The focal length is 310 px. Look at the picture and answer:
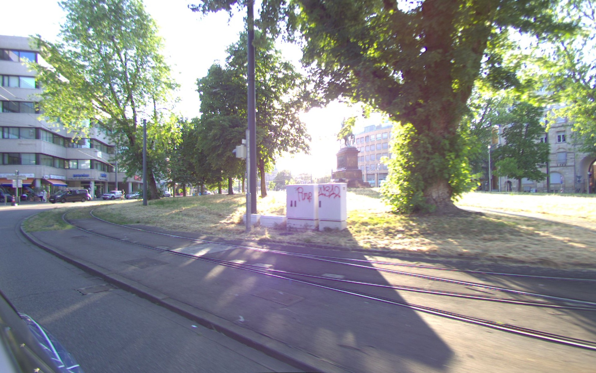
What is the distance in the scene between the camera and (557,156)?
211ft

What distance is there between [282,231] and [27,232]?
31.6 ft

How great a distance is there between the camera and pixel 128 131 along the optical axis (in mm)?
30498

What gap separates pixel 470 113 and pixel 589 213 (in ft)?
27.8

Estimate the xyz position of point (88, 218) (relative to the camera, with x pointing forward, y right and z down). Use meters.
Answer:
(17.42, -11.52, 1.83)

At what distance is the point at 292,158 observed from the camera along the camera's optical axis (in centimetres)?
2888

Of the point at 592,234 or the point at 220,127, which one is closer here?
the point at 592,234

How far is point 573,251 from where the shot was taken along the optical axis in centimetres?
586

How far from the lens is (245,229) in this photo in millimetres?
10147

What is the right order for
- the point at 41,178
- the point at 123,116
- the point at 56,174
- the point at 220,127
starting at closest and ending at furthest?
the point at 220,127, the point at 123,116, the point at 41,178, the point at 56,174

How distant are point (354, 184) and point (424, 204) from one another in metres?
33.3

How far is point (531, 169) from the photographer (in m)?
44.4

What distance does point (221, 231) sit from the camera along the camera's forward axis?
33.9ft

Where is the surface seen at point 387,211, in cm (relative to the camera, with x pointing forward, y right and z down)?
(1104, 336, 89)

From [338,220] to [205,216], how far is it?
690cm

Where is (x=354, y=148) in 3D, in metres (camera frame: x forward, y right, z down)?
(45.00, 8.93, -5.26)

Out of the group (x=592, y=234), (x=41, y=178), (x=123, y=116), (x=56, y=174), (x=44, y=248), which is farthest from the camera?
(x=56, y=174)

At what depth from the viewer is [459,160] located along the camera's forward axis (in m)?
9.21

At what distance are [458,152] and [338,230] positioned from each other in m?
4.35

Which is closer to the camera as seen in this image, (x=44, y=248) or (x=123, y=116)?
(x=44, y=248)

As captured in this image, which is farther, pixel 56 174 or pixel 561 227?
pixel 56 174

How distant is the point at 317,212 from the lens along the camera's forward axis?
383 inches

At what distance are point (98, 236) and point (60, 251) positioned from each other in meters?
2.63
